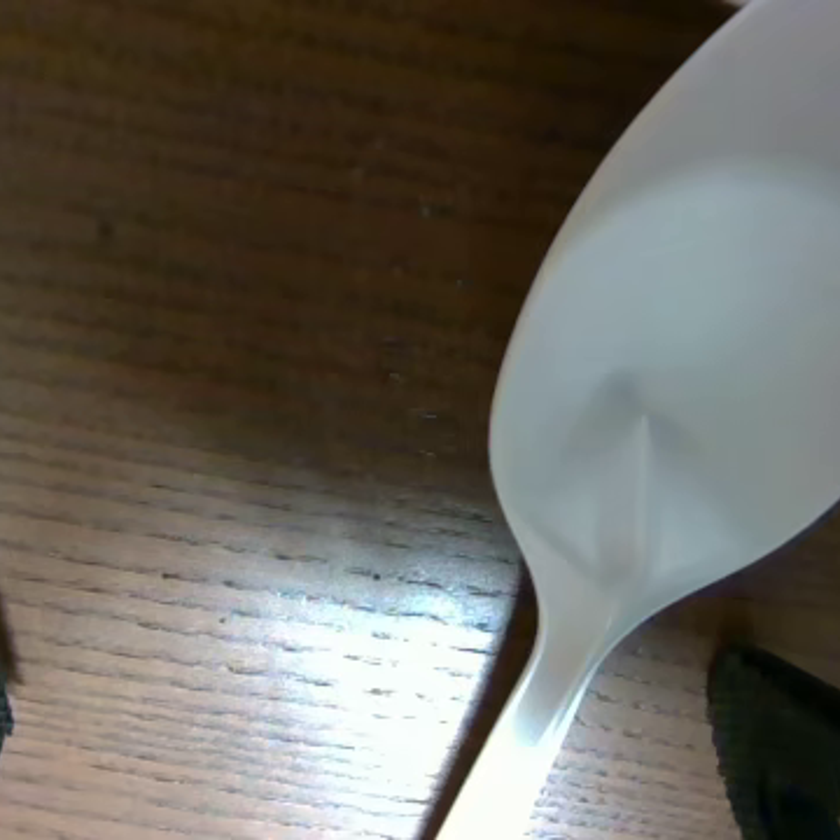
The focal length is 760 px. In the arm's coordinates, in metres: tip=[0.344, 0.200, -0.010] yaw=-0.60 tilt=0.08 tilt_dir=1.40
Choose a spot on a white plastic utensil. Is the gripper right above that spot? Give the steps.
White plastic utensil: at (775, 253)
Spot straight below the gripper: (342, 675)
Error right in the image: about 0.040 m
Error up in the image: about 0.055 m
Image right, in the arm's axes = (cos(yaw), sin(yaw)) = (cos(-0.60), sin(-0.60)) = (0.825, -0.565)
Image up, in the arm's axes = (-sin(yaw), cos(yaw)) = (0.565, 0.825)
Move = error right * image right + error up * image up = 0.040 * (0.825, -0.565) + 0.055 * (0.565, 0.825) = (0.064, 0.023) m
Target = tip + move = (0.344, 0.200) + (0.064, 0.023) = (0.408, 0.223) m
Distance to move = sqrt(0.064^2 + 0.023^2) = 0.068 m
Lined up (within 0.02 m)? 0.068 >= 0.02, so no
